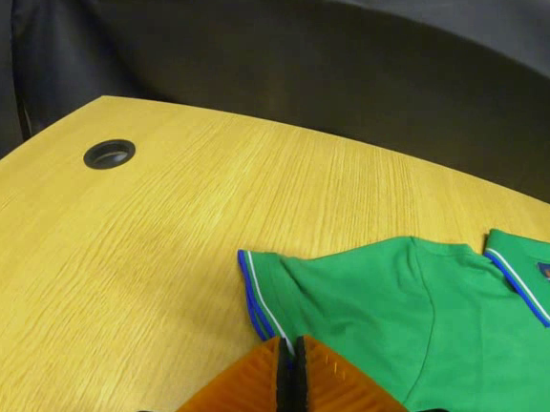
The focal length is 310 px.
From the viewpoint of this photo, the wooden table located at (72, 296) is 14.7 centimetres away.
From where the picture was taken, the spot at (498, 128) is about 26.4 centimetres away.
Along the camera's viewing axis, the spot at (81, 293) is 15.0 centimetres out.
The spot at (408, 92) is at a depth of 27.6 centimetres.
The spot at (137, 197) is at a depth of 22.1 centimetres.
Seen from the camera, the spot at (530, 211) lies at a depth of 28.6 centimetres.
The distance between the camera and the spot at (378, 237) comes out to 22.5 centimetres.
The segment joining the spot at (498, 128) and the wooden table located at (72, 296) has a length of 42.1 centimetres.
